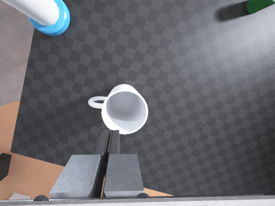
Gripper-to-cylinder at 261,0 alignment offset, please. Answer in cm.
right: 32.4 and up: 21.4
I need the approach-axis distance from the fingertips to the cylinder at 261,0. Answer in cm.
18.6
